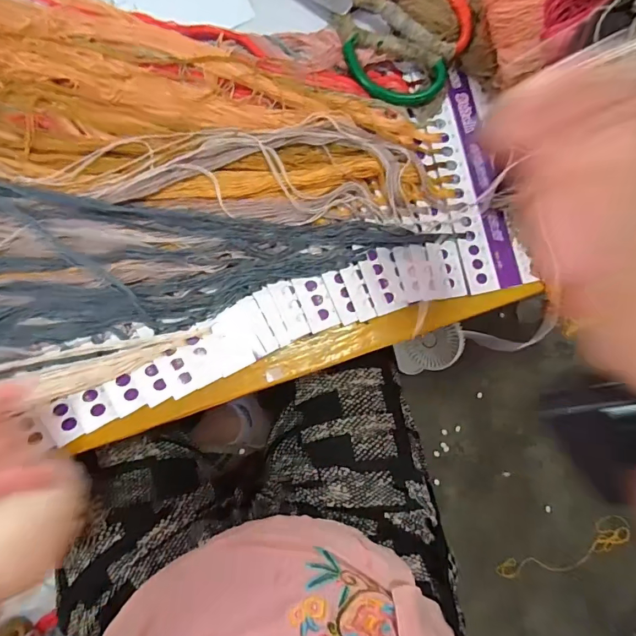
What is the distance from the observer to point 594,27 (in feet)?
0.986

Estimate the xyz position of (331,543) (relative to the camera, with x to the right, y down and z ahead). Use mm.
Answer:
(11, 187, 351)

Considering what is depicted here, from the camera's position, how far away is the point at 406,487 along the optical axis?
42.8cm

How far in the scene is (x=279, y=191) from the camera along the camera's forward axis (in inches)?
14.24

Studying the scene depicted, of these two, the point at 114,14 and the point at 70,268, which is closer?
the point at 70,268

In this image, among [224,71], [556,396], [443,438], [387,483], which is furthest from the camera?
[443,438]

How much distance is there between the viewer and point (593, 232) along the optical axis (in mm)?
222

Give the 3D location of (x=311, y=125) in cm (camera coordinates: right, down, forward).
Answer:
(-0.7, -16.4, 37.3)

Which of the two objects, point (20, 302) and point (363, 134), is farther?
point (363, 134)

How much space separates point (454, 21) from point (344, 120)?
0.432 feet

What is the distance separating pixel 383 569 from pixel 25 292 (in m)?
0.358

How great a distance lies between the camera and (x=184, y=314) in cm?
34.9

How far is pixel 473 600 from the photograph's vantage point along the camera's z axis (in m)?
0.929

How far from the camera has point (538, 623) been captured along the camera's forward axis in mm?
929

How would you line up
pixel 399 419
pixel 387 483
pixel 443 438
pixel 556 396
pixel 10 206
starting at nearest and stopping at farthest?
pixel 556 396 < pixel 10 206 < pixel 387 483 < pixel 399 419 < pixel 443 438

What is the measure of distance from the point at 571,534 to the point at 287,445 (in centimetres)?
81.1

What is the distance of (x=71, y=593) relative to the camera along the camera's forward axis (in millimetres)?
378

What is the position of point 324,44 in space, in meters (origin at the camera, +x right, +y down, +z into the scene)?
(0.005, -0.240, 0.388)

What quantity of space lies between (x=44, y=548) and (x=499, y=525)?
3.206 ft

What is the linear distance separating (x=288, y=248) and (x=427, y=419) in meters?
0.722

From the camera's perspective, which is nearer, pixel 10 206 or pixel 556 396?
pixel 556 396

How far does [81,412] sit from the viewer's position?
13.23 inches

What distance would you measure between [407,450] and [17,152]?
44.4 cm
